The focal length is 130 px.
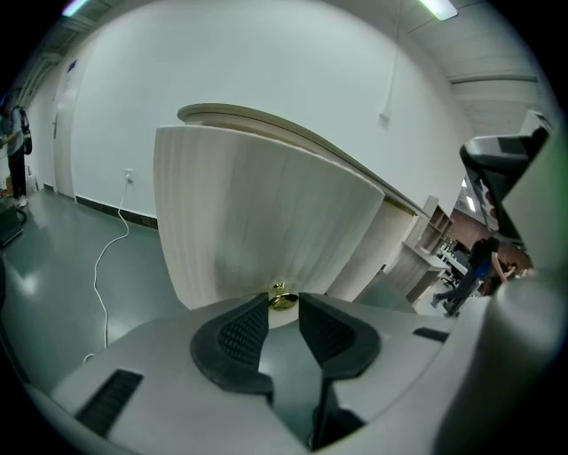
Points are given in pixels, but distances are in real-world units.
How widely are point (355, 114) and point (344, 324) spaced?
113.7 cm

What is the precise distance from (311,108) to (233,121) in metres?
0.781

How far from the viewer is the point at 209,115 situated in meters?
0.180

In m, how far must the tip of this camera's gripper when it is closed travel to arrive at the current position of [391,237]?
0.726

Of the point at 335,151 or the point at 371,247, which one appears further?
the point at 371,247

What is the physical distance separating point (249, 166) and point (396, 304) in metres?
1.587

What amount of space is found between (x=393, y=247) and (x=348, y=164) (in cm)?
61.1

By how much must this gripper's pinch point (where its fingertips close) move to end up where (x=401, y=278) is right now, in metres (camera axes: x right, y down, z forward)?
(1.300, 0.523, 1.031)

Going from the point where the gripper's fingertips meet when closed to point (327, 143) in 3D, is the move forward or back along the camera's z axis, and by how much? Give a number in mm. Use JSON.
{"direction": "forward", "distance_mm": 125}

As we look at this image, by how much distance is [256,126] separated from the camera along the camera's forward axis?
0.195 meters

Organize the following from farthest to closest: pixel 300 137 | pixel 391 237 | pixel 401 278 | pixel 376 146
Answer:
pixel 401 278, pixel 376 146, pixel 391 237, pixel 300 137

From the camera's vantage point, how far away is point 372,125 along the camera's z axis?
730 mm

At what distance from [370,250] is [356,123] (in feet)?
2.771

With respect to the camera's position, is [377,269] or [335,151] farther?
[377,269]

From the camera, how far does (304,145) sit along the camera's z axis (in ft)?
0.768

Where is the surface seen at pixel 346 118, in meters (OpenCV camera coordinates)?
(0.426, -0.723, 0.707)

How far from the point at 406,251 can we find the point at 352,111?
1.461m

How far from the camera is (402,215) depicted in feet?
1.704

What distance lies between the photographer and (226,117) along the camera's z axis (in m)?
0.182

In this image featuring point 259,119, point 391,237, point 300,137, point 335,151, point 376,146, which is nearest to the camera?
point 259,119

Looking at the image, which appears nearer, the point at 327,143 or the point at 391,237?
the point at 327,143

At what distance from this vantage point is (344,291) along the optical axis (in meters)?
0.728

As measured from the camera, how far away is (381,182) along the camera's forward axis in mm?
364

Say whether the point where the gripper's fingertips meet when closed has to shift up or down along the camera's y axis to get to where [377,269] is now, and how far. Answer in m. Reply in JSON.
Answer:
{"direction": "down", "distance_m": 0.201}

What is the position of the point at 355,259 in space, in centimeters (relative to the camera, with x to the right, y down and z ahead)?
(40.1, 18.6, 68.0)

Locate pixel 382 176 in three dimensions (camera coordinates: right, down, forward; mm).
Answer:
(806, -407, 911)

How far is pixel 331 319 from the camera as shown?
0.064 m
